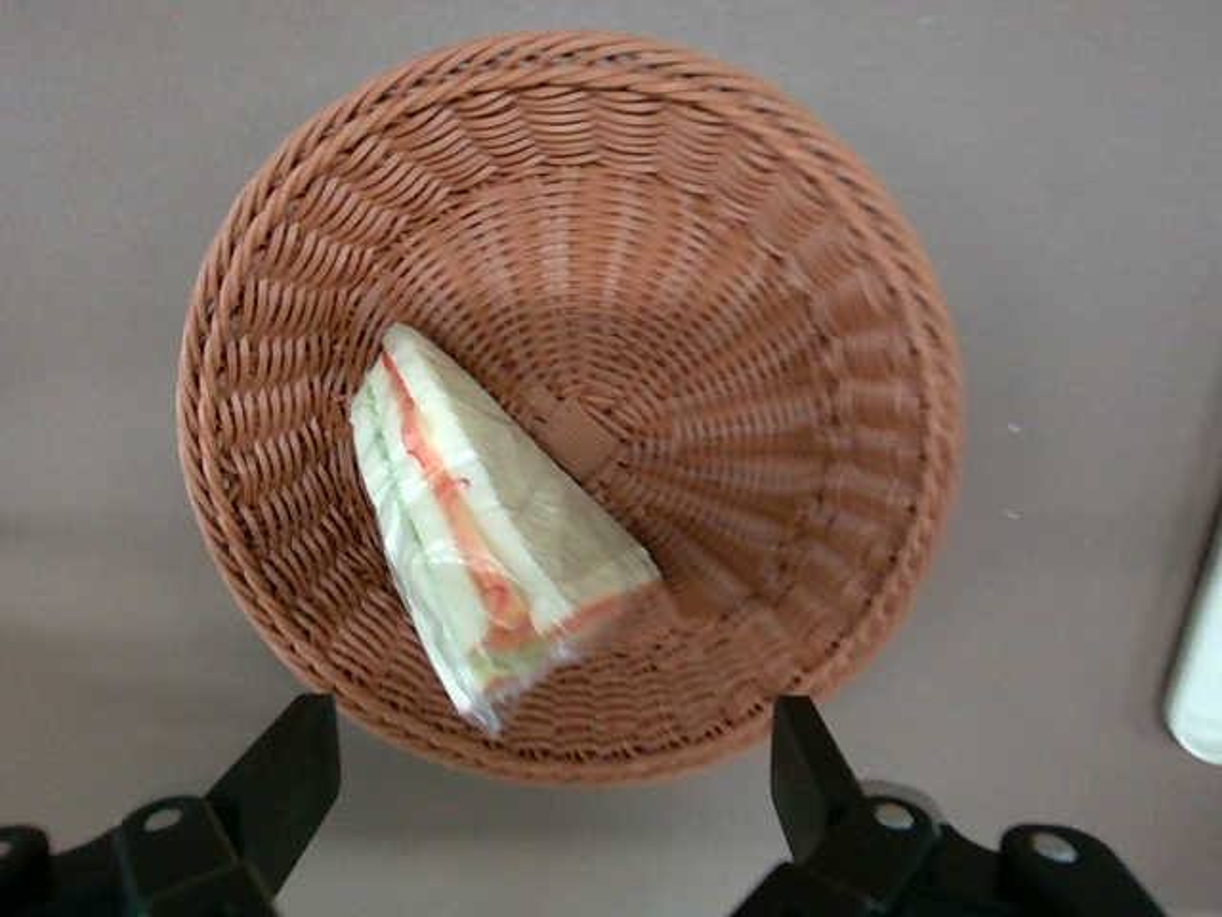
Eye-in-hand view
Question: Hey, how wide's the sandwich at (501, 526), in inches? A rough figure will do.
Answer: 3 inches

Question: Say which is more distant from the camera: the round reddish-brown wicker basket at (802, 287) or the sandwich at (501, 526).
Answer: The round reddish-brown wicker basket

